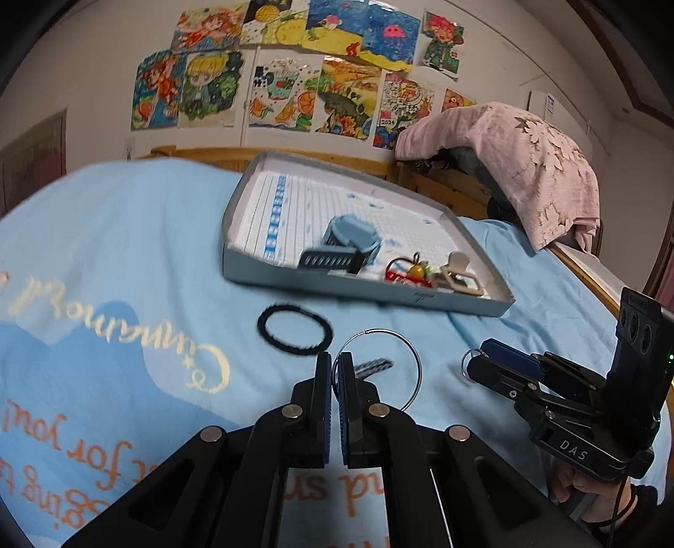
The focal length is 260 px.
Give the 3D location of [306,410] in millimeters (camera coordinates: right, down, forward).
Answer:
(-9, 38, 78)

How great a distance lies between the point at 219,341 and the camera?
0.168 meters

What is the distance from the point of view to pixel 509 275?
1.163 ft

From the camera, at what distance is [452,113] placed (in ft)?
2.025

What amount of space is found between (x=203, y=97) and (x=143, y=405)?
1128 millimetres

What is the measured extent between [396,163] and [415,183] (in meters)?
0.140

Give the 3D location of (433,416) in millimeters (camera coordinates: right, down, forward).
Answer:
(70, 86, 158)

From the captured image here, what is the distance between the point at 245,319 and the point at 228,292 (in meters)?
0.031

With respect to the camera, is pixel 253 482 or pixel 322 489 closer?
pixel 253 482

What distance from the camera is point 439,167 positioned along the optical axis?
32.01 inches

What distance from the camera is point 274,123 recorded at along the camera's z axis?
2.849ft

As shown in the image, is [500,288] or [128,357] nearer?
[128,357]

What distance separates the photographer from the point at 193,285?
0.188 meters

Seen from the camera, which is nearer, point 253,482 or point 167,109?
point 253,482

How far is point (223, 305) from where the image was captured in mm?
191

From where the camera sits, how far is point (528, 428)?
15.3 centimetres

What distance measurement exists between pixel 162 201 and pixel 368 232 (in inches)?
8.41
